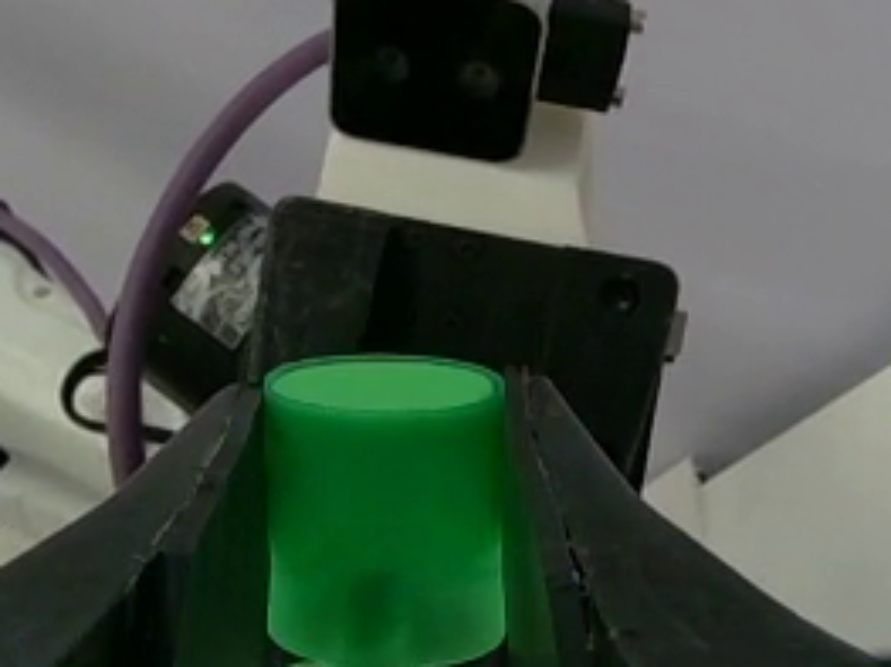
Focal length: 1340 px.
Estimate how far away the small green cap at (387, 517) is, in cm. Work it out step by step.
Physical size ≈ 3.2 cm
Edges: (387, 357), (387, 665)
Size in pixels = 665 - 357 = 308 px
Distance from the camera = focal length × physical size / size in pixels = 1340 × 3.2 / 308 = 13.9 cm
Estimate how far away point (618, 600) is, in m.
0.084
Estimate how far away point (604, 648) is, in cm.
7.6
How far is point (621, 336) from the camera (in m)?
0.246
